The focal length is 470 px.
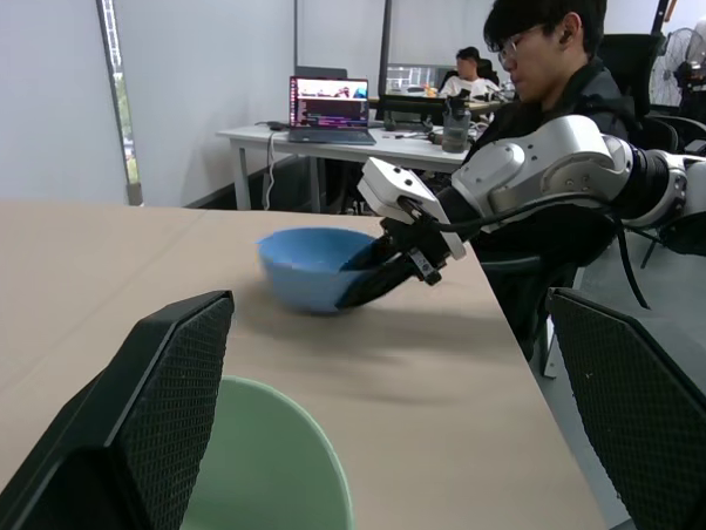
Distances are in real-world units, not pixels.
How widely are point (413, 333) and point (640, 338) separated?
1.080 feet

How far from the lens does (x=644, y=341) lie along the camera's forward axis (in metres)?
0.072

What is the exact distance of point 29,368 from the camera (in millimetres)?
349

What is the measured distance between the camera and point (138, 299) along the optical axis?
454mm

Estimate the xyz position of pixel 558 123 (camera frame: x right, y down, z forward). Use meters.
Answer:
(0.161, -0.111, 0.361)

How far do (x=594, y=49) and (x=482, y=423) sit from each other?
0.889m

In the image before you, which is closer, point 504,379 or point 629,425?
point 629,425

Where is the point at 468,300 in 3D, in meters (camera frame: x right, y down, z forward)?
(0.112, 0.035, 0.451)

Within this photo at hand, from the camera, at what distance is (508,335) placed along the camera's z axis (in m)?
0.400

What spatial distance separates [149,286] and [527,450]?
38.7 cm

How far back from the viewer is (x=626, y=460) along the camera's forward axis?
0.074 metres

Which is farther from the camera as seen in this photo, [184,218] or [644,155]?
[184,218]

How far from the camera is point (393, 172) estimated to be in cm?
37.2

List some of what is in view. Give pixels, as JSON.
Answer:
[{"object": "laptop", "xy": [327, 106]}]

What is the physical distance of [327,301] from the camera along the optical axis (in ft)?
1.332

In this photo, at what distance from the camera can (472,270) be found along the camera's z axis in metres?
0.525

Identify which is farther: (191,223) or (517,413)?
(191,223)

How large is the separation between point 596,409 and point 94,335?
41.0 cm
